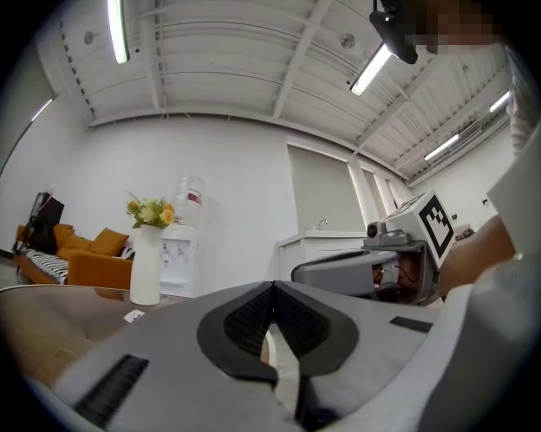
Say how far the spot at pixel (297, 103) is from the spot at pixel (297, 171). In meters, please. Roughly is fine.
My estimate is 1.20 m.
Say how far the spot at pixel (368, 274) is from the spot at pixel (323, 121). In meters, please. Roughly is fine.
My estimate is 2.84 m.
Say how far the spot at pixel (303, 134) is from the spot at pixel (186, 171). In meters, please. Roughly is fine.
My estimate is 2.12 m.
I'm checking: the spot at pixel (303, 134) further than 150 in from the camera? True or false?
false
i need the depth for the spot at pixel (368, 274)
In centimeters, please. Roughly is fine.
That's 10 cm.
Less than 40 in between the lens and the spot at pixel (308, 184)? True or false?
false
